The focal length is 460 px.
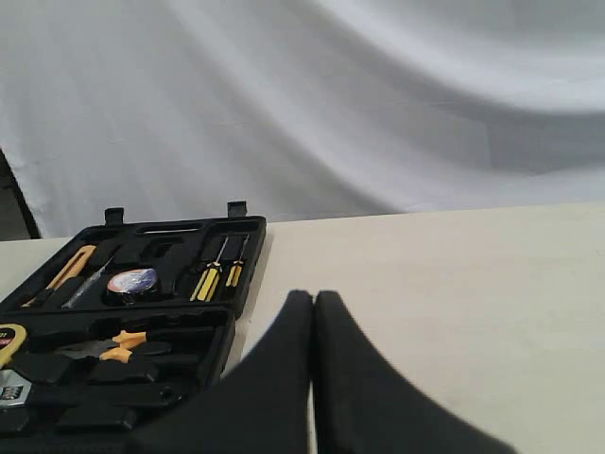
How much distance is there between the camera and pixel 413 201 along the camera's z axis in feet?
3.620

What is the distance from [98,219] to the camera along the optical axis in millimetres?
1210

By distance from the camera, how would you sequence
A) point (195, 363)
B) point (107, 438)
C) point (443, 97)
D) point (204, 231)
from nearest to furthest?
point (107, 438)
point (195, 363)
point (204, 231)
point (443, 97)

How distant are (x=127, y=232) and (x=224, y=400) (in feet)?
2.154

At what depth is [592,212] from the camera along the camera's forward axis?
2.088ft

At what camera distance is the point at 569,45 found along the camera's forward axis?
935 mm

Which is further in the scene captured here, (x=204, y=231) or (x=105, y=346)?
(x=204, y=231)

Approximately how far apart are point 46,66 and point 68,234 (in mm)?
422

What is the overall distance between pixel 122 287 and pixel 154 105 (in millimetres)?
678

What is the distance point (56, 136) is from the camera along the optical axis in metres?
1.142

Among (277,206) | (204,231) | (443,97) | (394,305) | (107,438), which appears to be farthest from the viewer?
(277,206)

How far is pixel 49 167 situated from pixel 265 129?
558 mm

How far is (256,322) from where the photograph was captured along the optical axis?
0.485m

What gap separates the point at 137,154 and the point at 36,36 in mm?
329

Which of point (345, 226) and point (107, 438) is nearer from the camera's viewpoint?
point (107, 438)

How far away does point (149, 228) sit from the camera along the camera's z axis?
2.227ft

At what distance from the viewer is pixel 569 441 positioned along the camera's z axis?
0.325 meters

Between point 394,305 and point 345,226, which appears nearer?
point 394,305

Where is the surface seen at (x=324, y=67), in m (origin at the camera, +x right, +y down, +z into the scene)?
(0.050, -0.302, 1.007)

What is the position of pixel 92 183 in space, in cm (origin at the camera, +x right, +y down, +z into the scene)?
(-52.8, -6.0, 118.2)

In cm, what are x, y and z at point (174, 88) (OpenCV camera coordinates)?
(-29.0, -27.2, 106.7)

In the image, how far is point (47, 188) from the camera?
47.04 inches

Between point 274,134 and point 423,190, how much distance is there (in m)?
0.372
